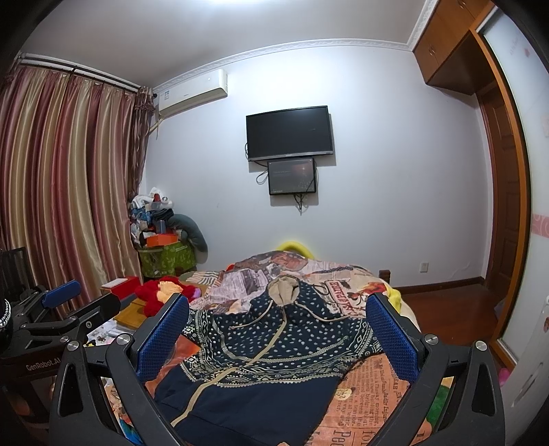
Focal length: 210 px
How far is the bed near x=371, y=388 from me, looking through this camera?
Approximately 0.25 meters.
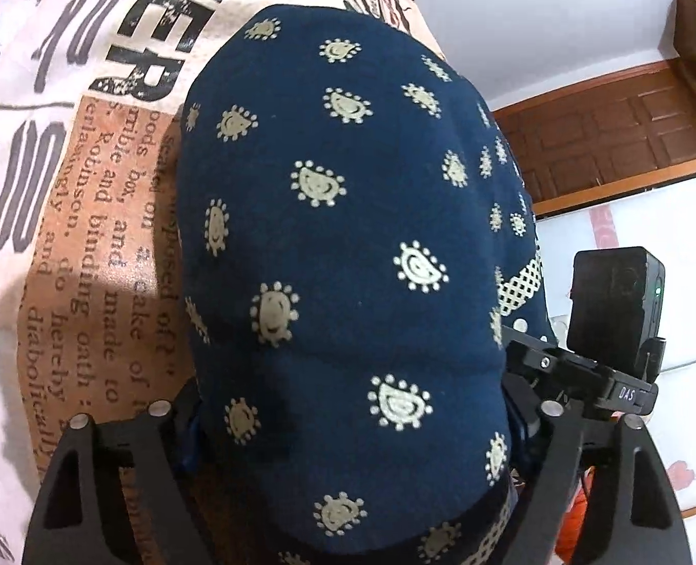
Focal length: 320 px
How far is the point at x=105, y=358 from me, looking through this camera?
Approximately 0.08 meters.
